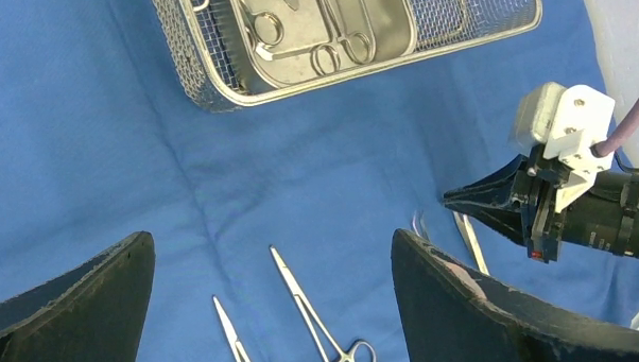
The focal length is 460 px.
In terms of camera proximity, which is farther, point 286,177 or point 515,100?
point 515,100

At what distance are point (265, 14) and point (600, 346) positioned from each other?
0.340 metres

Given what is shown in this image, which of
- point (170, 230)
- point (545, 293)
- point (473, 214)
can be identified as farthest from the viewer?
point (545, 293)

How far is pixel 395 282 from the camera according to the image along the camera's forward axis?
144 millimetres

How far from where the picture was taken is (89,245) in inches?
11.04

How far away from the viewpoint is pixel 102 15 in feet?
0.974

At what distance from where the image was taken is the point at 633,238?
1.060ft

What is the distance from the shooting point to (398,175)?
16.73 inches

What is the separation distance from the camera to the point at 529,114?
11.52 inches

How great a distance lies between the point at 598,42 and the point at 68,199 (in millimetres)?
666

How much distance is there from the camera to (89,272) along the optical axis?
101 millimetres

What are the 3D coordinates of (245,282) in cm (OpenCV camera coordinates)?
(-5.6, 7.6, 33.8)

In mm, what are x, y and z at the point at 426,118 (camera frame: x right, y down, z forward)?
(100, -60, 449)

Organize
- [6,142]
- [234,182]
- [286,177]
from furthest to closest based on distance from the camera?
1. [286,177]
2. [234,182]
3. [6,142]

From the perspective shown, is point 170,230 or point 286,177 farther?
point 286,177

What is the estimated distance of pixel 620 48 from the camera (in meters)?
0.632

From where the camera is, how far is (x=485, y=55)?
50.4 cm

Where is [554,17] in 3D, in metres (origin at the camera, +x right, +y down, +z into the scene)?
(0.282, -0.198, 0.583)

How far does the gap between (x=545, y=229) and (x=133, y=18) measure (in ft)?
1.036

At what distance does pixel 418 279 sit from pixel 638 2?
2.125 ft

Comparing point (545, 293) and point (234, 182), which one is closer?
point (234, 182)

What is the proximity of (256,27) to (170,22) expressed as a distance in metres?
0.081

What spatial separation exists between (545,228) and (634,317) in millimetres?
404
